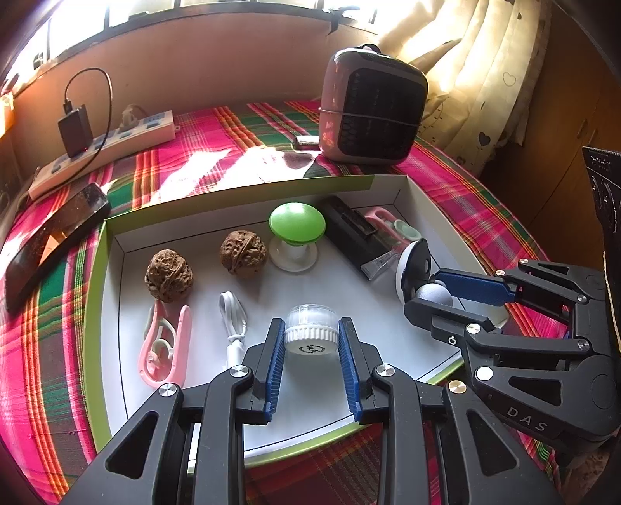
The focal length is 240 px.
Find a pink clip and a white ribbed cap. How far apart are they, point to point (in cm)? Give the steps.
Pink clip: pixel (165, 346), depth ≈ 9.9 cm
White ribbed cap: pixel (310, 330), depth ≈ 10.5 cm
Offset across the image ≈ 7.4 cm
Depth offset = 10.5 - 9.9 = 0.6 cm
Distance = √(offset across the image² + depth offset²) = √(7.4² + 0.6²) = 7.4 cm
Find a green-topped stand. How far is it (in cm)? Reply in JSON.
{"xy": [297, 222], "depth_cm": 13.7}
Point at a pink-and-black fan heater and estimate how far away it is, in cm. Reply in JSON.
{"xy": [372, 109], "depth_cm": 19.4}
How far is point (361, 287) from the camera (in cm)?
15.5
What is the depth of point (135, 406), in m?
0.084
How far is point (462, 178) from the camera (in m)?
0.312
